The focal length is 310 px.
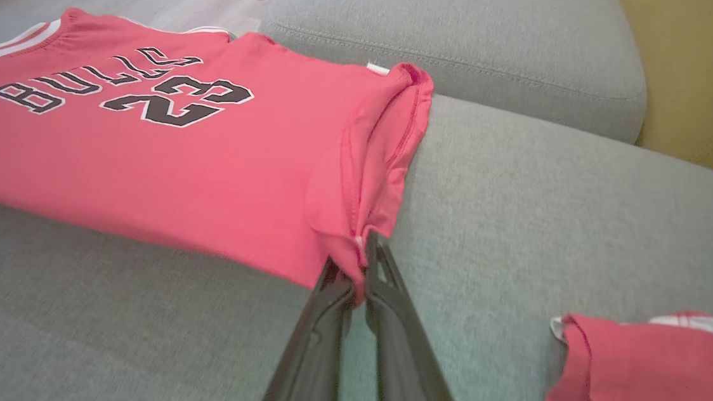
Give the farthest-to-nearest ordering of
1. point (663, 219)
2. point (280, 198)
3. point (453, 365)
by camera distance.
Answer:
point (663, 219) > point (280, 198) > point (453, 365)

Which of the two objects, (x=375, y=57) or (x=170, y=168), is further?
(x=375, y=57)

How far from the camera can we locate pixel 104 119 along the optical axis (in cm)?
21.2

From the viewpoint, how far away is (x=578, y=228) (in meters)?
0.200

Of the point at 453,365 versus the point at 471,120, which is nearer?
the point at 453,365

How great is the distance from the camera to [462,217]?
0.197m

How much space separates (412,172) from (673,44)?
0.466 metres

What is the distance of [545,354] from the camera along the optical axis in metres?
0.150

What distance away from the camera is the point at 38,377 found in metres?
0.137

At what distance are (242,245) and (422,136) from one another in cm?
15.5

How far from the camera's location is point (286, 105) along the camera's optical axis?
0.245 meters

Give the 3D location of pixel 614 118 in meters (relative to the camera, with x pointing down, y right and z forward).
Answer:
(-0.101, 0.319, 0.385)

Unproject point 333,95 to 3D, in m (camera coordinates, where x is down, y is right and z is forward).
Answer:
(-0.085, -0.018, 0.258)

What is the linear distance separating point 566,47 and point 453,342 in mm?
417

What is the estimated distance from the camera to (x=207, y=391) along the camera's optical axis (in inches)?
5.34

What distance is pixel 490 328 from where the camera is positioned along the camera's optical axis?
15.6 cm

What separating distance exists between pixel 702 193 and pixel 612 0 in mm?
415

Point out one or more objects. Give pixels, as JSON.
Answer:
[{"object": "small white tag", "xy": [379, 68]}]
